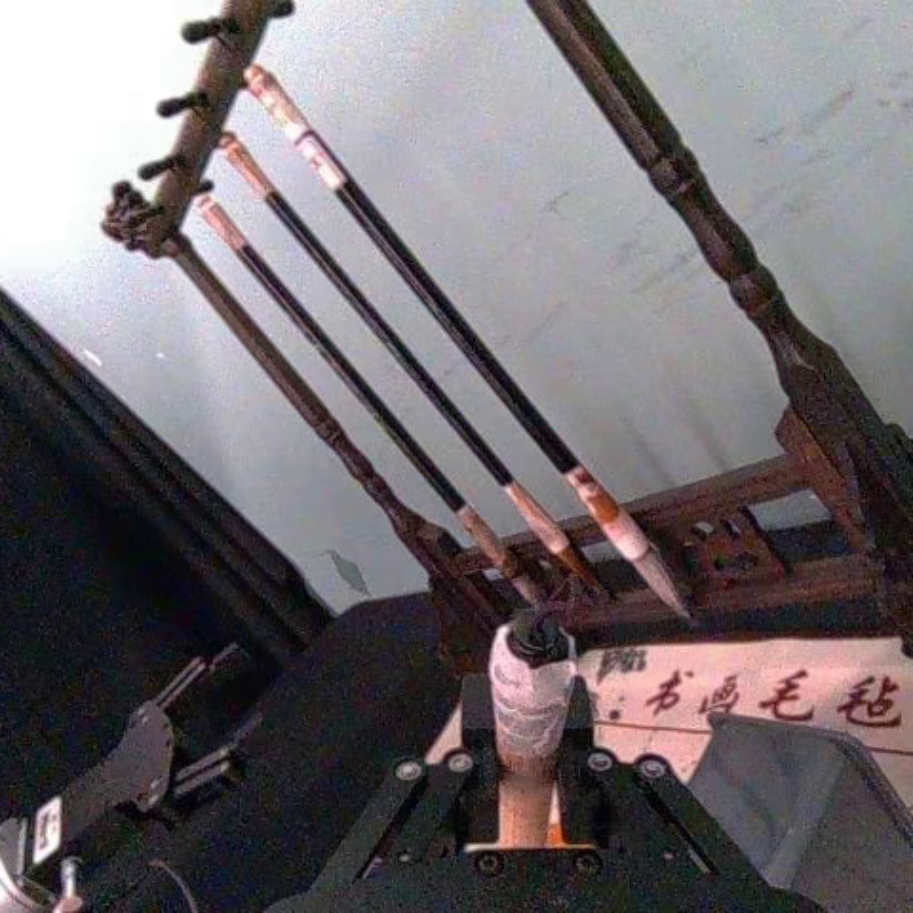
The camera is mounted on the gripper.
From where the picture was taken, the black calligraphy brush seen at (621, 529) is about 0.294 m away.
